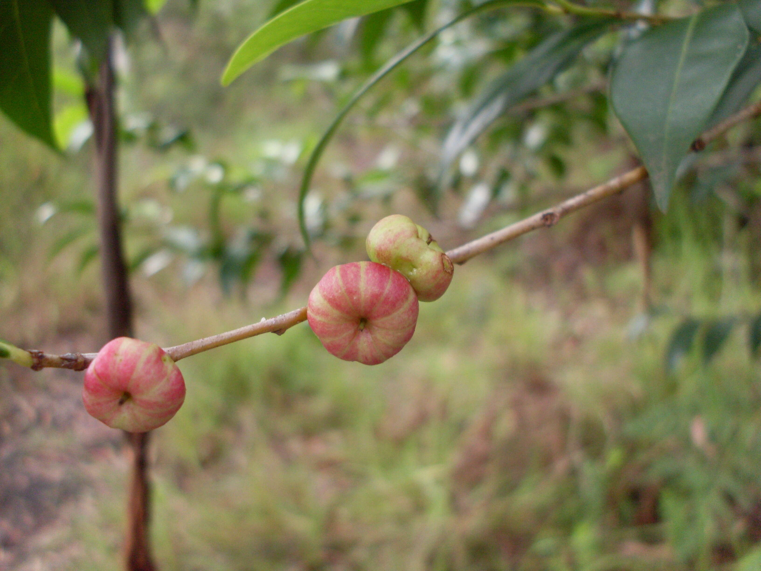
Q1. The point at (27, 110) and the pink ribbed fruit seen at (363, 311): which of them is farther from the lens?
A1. The point at (27, 110).

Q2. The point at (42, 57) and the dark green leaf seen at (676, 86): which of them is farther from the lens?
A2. The point at (42, 57).

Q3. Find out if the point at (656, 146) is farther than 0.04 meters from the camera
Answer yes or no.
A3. Yes.

